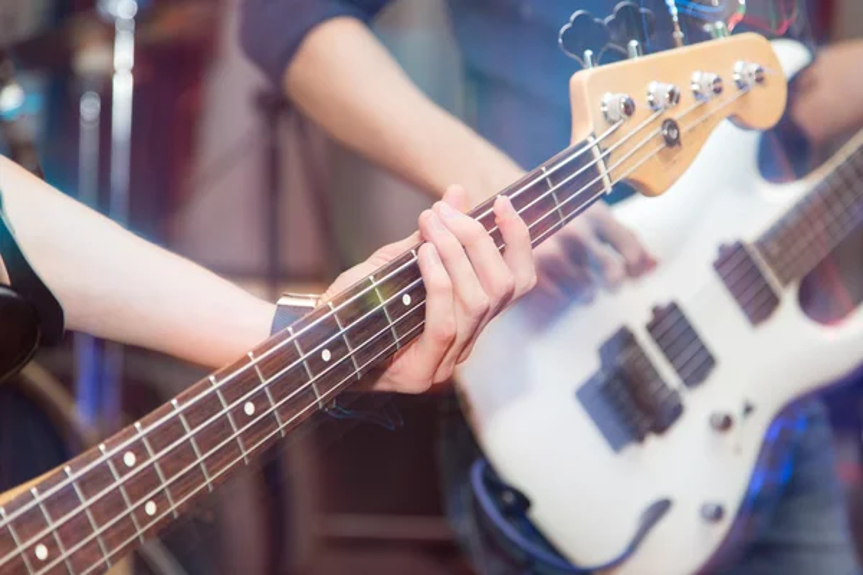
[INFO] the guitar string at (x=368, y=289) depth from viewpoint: 1.01 meters
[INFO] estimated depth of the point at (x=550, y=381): 1.22 meters
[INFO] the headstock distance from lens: 1.15 meters
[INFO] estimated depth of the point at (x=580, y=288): 1.24 meters
